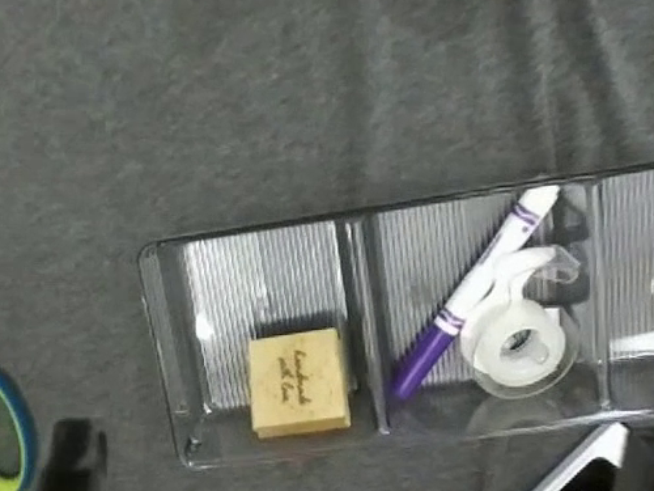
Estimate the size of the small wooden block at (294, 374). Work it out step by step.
True size ≈ 5.6 cm
Opposite edges: (290, 334), (302, 434)
Size in pixels = √((302 − 290)² + (434 − 334)²) = 101 px
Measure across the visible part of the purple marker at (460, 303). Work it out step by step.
True size ≈ 14.1 cm
Opposite edges: (391, 397), (549, 185)
Size in pixels = √((549 − 391)² + (397 − 185)²) = 264 px
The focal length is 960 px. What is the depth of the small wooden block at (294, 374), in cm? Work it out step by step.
Distance from the camera = focal length × true size / size in pixels = 960 × 5.6 / 101 = 53.2 cm
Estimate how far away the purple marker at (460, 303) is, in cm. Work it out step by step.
Distance from the camera = focal length × true size / size in pixels = 960 × 14.1 / 264 = 51.3 cm
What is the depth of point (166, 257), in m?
0.54
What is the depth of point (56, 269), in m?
0.55
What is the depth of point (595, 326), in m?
0.53
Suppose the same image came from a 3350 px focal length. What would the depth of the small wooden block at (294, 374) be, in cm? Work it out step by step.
Distance from the camera = focal length × true size / size in pixels = 3350 × 5.6 / 101 = 185.7 cm
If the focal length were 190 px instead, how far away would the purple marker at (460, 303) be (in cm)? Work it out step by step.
Distance from the camera = focal length × true size / size in pixels = 190 × 14.1 / 264 = 10.1 cm
